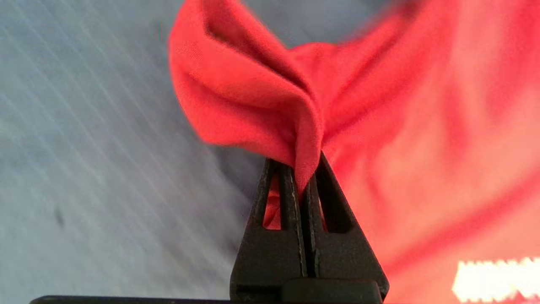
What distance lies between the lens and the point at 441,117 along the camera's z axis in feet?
0.501

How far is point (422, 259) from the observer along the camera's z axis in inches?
6.49

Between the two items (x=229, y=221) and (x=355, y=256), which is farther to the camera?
(x=229, y=221)

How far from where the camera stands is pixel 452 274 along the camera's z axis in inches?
6.84

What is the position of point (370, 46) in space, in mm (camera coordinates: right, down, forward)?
(50, -56, 137)

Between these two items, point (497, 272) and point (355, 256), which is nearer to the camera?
point (355, 256)

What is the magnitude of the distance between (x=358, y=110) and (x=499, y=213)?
0.117 meters

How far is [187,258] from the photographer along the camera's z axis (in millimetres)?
147

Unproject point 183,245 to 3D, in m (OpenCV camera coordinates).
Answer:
(-0.047, 0.048, 0.147)

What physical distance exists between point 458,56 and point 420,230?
10.0 centimetres

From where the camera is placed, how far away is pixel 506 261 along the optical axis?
7.03 inches

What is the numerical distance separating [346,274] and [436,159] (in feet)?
0.381

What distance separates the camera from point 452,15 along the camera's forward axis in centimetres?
13.9

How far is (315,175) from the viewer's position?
0.109 m

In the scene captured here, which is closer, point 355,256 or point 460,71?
point 355,256

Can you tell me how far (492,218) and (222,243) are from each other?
16.7cm

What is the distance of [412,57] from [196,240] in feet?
0.489

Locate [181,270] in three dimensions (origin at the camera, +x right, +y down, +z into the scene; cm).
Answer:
(-4.8, 6.2, 14.7)

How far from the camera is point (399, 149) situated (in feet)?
0.493

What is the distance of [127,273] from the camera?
5.73 inches

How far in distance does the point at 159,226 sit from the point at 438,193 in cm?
16.0
